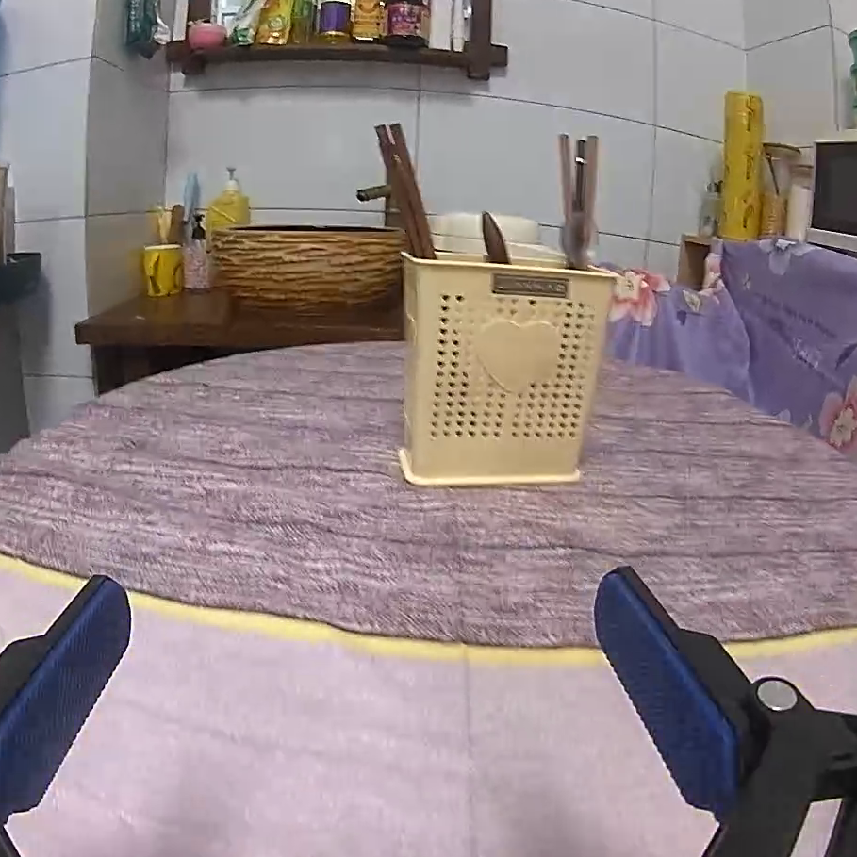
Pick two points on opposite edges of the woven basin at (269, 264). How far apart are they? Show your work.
Real size ≈ 13.2 cm
Opposite edges: (308, 226), (308, 306)
Size in the image = 306 - 226 = 80 px
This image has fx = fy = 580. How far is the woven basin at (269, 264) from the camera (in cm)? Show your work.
Distance = focal length × real size / size in the image = 580 × 13.2 / 80 = 95.7 cm
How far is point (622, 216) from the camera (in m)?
1.265
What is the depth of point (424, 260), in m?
0.346
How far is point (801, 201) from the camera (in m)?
0.893
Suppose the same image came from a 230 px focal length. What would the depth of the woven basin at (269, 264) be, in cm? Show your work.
Distance = focal length × real size / size in the image = 230 × 13.2 / 80 = 38.0 cm
